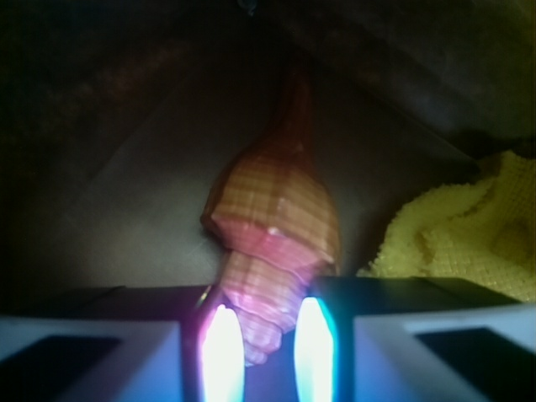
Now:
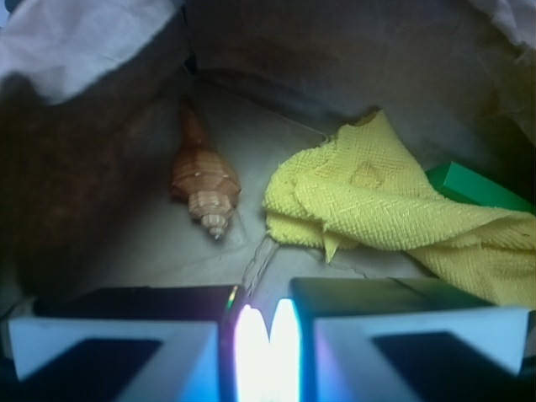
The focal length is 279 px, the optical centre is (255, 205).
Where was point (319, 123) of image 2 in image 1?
[455, 140]
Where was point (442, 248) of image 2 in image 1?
out of view
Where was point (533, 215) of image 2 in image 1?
out of view
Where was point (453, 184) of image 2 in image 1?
out of view
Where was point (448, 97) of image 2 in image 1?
out of view
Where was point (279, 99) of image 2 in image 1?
[400, 85]
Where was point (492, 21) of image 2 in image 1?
out of view
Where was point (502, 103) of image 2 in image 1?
out of view
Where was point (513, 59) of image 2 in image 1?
out of view
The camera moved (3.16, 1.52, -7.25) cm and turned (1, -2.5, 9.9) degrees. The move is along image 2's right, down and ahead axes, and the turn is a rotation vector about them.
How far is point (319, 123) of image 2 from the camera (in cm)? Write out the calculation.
Same point in image 1: (455, 140)
Lens distortion: too large to triangulate
Depth by eye ≈ 16.3 cm
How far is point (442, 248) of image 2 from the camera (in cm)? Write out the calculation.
Same point in image 1: out of view, so can't triangulate
Depth by eye ≈ 13.4 cm
